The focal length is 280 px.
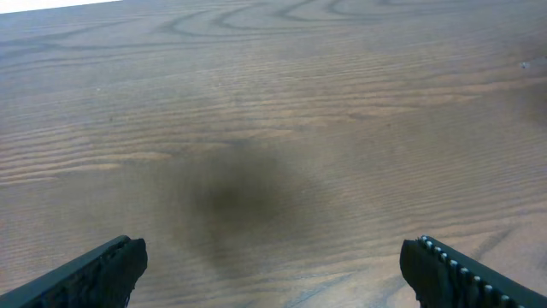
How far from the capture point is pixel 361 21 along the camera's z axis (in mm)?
484

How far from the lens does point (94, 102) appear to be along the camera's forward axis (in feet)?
1.26

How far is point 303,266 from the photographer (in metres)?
0.29

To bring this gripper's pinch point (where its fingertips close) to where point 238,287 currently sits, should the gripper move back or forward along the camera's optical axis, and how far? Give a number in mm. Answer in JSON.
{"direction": "forward", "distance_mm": 181}

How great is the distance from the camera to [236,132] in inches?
14.40

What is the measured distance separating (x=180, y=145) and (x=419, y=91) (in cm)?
34.7

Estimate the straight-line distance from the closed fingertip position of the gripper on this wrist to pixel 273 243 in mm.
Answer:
212

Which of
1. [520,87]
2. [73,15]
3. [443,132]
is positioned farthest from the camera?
[73,15]

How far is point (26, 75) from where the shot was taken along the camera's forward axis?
40.7cm

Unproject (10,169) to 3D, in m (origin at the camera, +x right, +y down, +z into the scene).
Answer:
(-0.320, 0.019, 0.332)

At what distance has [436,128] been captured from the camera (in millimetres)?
376

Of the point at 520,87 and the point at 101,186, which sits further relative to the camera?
the point at 520,87

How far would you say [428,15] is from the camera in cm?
49.7

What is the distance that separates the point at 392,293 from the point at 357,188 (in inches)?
4.50

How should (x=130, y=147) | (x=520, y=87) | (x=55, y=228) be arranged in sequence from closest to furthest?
(x=55, y=228) < (x=130, y=147) < (x=520, y=87)

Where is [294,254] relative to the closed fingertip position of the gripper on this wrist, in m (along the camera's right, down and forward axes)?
(0.021, 0.072, 0.198)

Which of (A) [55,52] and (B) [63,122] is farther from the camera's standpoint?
(A) [55,52]

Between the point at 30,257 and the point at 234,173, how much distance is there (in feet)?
0.74

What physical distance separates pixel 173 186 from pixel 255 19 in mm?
324

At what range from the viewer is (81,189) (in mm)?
322

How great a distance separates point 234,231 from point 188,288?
0.07 meters

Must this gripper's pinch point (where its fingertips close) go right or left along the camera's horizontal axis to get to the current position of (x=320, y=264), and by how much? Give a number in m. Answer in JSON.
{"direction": "right", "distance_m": 0.047}

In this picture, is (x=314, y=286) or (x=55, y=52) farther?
(x=55, y=52)

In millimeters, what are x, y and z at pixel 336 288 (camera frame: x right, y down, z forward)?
(61, 135, 278)

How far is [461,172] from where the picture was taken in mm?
345

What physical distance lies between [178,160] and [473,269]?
0.32m

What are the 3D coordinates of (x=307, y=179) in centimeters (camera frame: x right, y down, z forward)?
(3.8, 3.0, 33.5)
